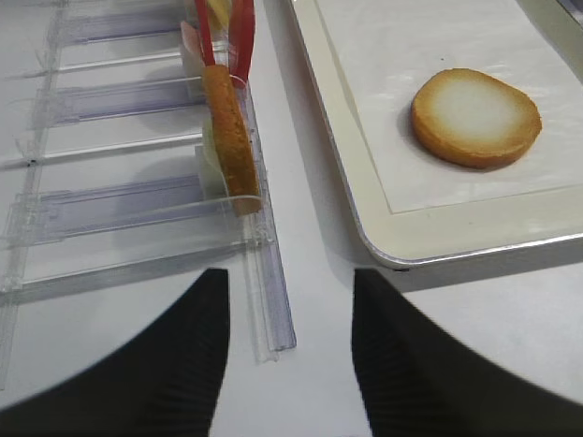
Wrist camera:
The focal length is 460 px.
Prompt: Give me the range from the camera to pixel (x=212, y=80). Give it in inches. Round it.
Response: ~11 in

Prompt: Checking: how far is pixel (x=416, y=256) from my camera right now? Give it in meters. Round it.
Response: ~0.33 m

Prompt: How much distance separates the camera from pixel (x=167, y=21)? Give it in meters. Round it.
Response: ~0.50 m

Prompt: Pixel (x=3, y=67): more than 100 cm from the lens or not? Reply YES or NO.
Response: NO

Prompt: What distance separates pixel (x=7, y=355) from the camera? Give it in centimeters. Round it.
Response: ~31 cm

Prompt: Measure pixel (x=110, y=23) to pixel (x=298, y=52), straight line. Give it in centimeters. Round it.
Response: ~21 cm

